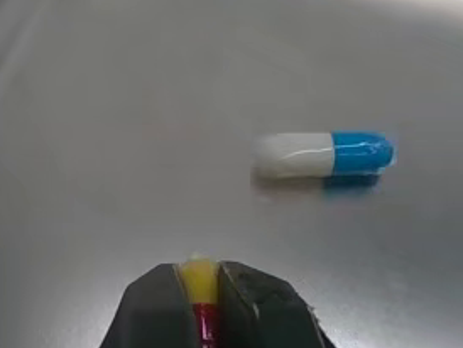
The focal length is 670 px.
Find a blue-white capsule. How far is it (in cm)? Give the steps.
Pixel: (338, 152)
Opposite edges: (255, 157), (392, 152)
Size in pixels = sqrt((392 - 255)^2 + (157 - 152)^2) = 137 px
True size: about 2.3 cm
Depth = focal length * true size / size in pixels = 670 * 2.3 / 137 = 11.2 cm
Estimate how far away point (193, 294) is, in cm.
9.8
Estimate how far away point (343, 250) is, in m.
0.112
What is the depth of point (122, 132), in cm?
12.5
